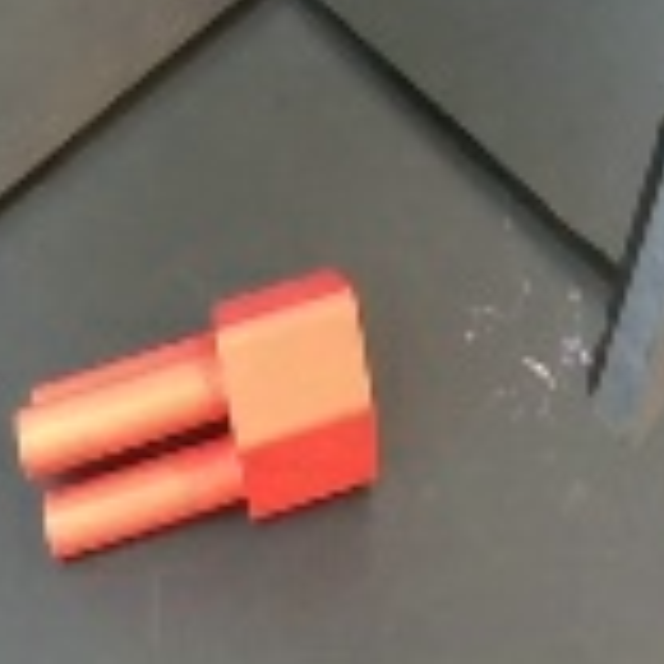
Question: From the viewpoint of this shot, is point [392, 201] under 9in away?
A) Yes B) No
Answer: B

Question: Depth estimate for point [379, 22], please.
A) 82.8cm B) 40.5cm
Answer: B

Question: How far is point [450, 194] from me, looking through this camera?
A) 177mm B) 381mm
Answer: B

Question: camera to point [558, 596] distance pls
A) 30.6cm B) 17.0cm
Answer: A

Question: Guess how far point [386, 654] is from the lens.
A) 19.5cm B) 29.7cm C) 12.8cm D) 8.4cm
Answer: B

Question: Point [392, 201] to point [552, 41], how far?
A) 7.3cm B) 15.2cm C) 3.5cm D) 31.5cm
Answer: A

